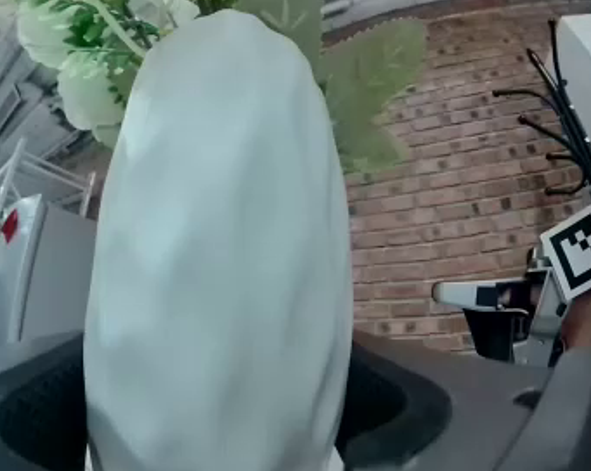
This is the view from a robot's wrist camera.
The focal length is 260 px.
- estimated depth of point [96, 212]: 1426 millimetres
- point [9, 179] observed depth: 860 millimetres
- camera depth of point [7, 134]: 1415 millimetres
- depth of point [361, 284]: 934 millimetres
- viewer distance to point [416, 265]: 902 millimetres
- point [96, 212] → point [6, 329] length: 1052 millimetres
- lens-to-point [406, 123] distance: 1025 millimetres
- point [6, 329] camera depth: 584 millimetres
